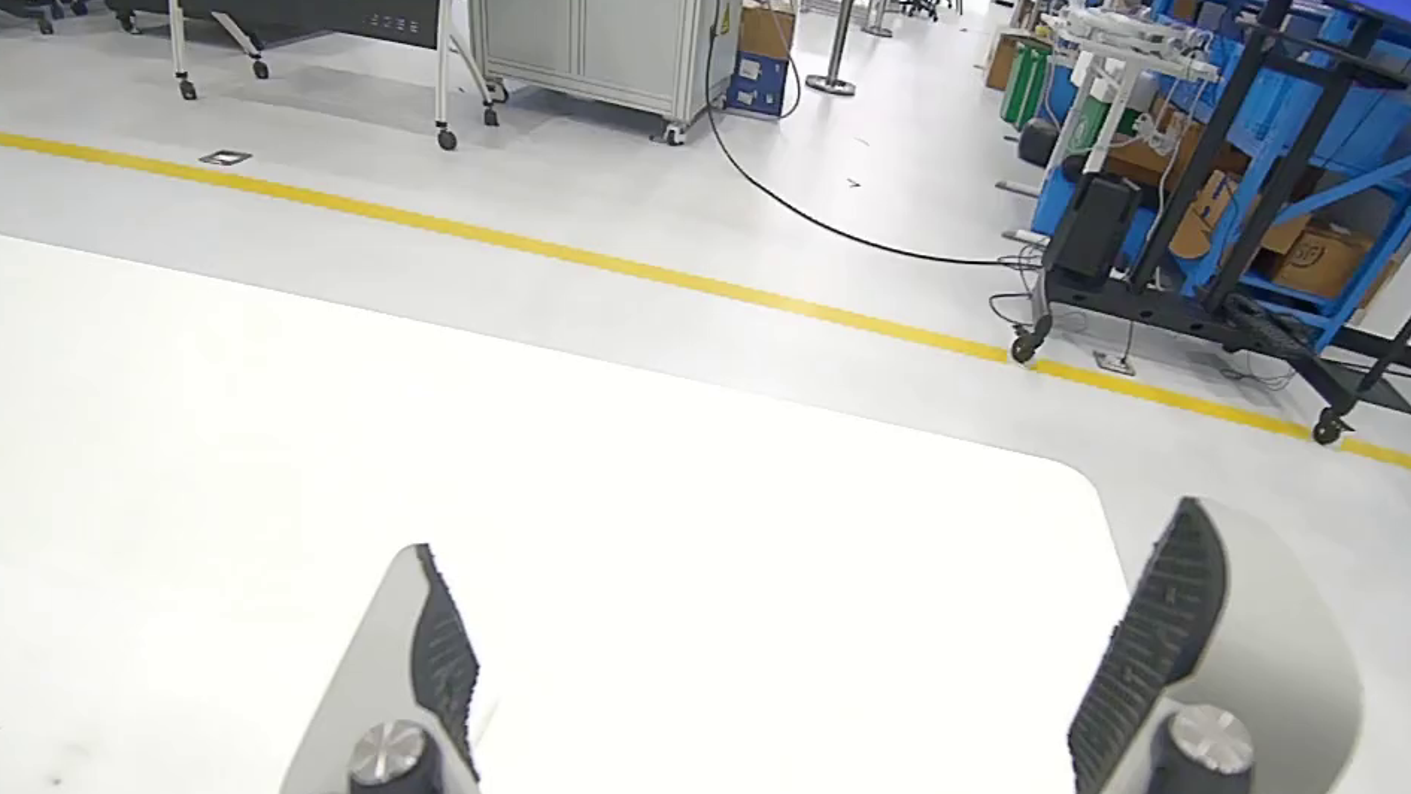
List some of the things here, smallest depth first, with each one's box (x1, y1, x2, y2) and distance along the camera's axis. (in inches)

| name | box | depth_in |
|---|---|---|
| cardboard box | [1269, 221, 1372, 298] | 100.3 |
| cardboard box | [1171, 172, 1308, 260] | 107.3 |
| cardboard box | [1107, 107, 1248, 193] | 108.2 |
| cardboard box | [738, 4, 795, 60] | 146.1 |
| blue box | [725, 52, 789, 118] | 154.1 |
| green bin | [1001, 43, 1050, 130] | 188.4 |

